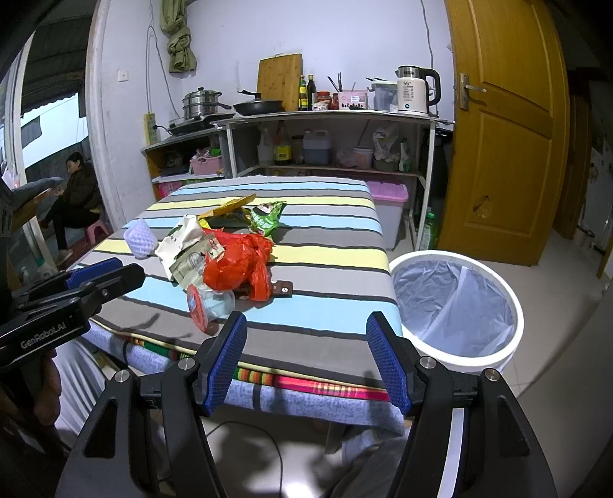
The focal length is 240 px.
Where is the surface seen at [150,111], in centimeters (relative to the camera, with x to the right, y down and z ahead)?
(-108.1, -102.2, 114.2)

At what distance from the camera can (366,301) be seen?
23.8cm

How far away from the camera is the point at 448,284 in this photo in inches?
15.33

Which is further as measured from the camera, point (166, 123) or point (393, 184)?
point (166, 123)

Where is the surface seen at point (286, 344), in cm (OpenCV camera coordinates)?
(-1.6, 7.7, 19.6)

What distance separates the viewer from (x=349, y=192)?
1.708 ft

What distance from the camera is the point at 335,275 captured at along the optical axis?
27.6 centimetres

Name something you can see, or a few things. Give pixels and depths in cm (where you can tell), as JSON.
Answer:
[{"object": "person", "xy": [72, 191]}, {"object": "kitchen shelf", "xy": [329, 114], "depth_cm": 92.2}, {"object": "liner", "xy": [455, 302], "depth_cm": 37.6}, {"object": "cup", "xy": [208, 302]}, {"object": "pink lidded box", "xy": [389, 195], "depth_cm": 106.9}, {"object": "yellow door", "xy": [505, 130]}]

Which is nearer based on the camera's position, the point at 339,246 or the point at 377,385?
the point at 377,385

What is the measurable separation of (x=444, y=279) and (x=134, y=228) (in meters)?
0.57

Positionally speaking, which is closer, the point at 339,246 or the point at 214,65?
the point at 339,246

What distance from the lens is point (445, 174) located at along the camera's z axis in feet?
3.56

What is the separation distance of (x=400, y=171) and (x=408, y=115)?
1.431 feet

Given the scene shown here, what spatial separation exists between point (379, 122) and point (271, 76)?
76.1 centimetres

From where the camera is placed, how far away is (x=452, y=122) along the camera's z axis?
741mm

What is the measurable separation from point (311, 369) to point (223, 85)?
6.130 ft

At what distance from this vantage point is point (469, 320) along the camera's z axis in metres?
0.35

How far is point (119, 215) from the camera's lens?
1.20 m
